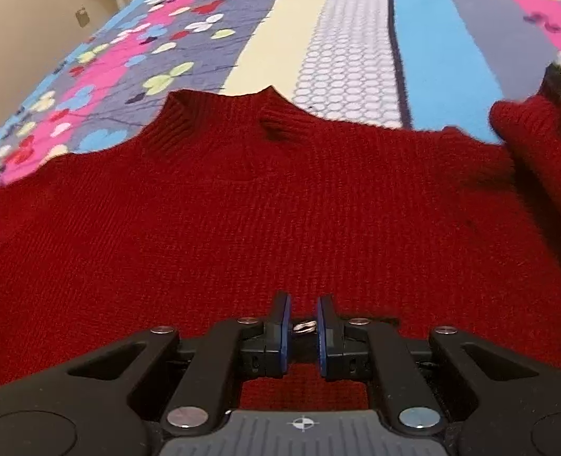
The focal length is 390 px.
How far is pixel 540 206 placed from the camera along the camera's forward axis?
20.4cm

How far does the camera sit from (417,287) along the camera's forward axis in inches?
7.92

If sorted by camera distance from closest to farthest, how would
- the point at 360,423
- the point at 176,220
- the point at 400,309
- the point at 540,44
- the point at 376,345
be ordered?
the point at 360,423 < the point at 376,345 < the point at 400,309 < the point at 176,220 < the point at 540,44

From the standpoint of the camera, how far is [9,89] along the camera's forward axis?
1271 millimetres

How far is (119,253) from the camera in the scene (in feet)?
0.859

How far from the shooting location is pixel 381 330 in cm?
9.4

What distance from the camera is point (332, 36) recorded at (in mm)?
459

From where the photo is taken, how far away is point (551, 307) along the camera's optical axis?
165mm

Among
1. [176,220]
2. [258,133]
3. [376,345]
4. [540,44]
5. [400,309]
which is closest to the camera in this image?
[376,345]

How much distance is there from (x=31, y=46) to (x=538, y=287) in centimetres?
188.6

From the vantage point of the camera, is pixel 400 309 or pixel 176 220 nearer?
pixel 400 309

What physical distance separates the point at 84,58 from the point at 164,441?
31.08 inches

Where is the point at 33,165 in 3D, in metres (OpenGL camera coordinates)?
(-0.312, 0.074, -0.422)

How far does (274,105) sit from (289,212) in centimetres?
10.8

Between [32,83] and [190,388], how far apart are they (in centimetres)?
182.4

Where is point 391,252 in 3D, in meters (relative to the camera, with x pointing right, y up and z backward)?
(0.064, -0.014, -0.220)

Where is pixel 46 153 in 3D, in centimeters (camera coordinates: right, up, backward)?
(-30.1, 9.1, -43.4)

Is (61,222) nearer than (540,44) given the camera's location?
Yes

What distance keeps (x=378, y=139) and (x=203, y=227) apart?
14.1 cm

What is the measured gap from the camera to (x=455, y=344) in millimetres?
80

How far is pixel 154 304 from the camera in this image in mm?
229

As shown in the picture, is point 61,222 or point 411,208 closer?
point 411,208

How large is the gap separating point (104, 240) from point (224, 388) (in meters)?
0.239
